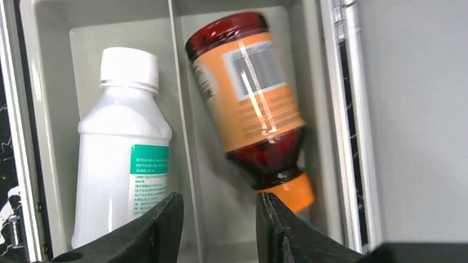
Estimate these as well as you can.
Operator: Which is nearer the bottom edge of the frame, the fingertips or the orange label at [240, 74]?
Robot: The fingertips.
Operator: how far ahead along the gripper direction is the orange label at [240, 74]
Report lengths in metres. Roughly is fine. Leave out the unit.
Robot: 0.04
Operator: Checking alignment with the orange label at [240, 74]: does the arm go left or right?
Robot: right
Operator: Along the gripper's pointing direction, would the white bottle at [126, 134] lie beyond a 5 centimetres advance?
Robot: No.
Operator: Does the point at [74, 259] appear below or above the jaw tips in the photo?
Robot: Below.
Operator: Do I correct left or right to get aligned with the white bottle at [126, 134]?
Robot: left
